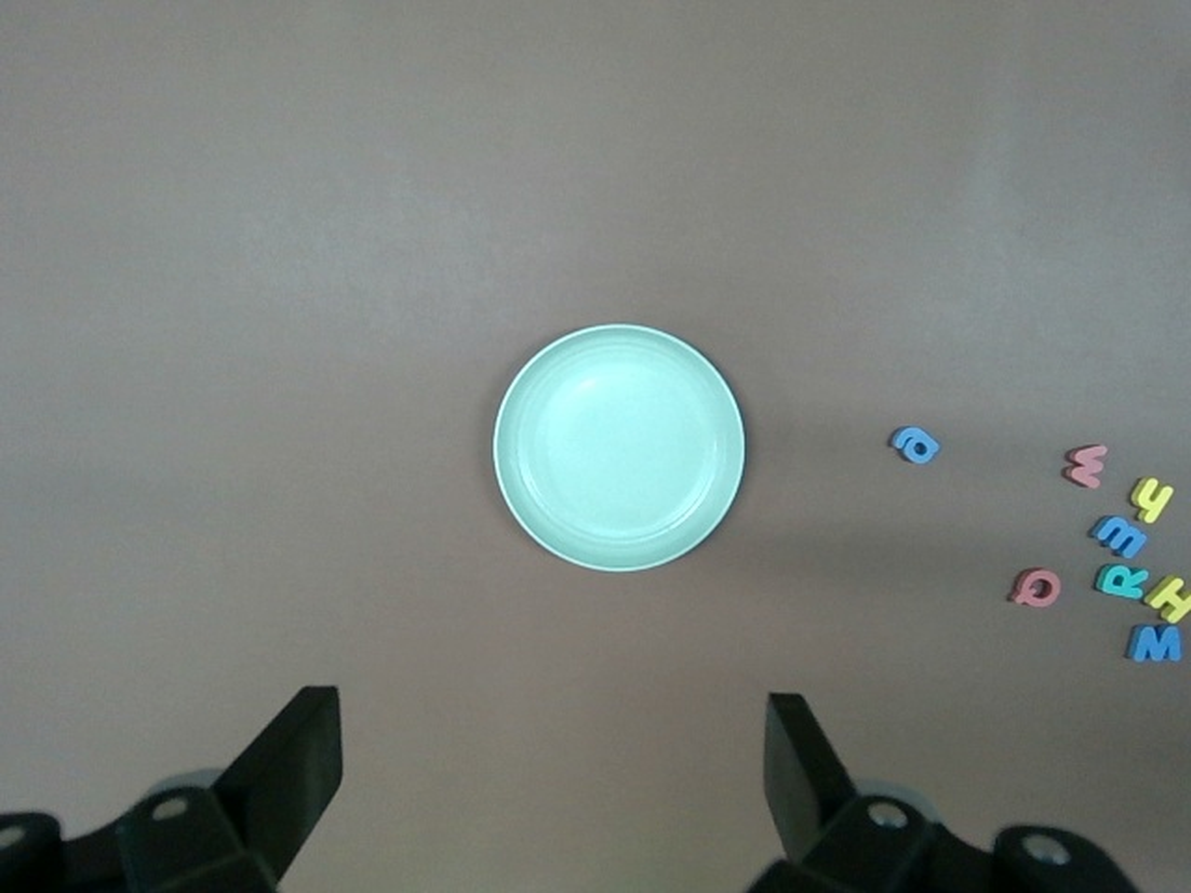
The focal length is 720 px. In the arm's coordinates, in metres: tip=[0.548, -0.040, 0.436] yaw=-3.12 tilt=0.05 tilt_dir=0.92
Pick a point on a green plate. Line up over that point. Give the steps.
Green plate: at (618, 449)
Going straight down, the gripper lands at: (607, 460)
Offset right in the image ≈ 0.009 m
Offset up in the image ≈ 0.010 m
Image right, in the arm's axes = (cos(yaw), sin(yaw)) = (cos(-3.12), sin(-3.12)) = (-1.000, -0.022)
Image up, in the arm's axes = (-sin(yaw), cos(yaw)) = (0.022, -1.000)
Move = offset right · image right + offset up · image up = 0.009 · (-1.000, -0.022) + 0.010 · (0.022, -1.000) = (-0.009, -0.010) m
New position = tip + move = (0.548, -0.040) + (-0.009, -0.010) = (0.539, -0.050) m
Length of the move = √((-0.009)² + (-0.010)²) = 0.013 m
Lined up before moving (within 0.02 m)? 0.013 < 0.02, so yes
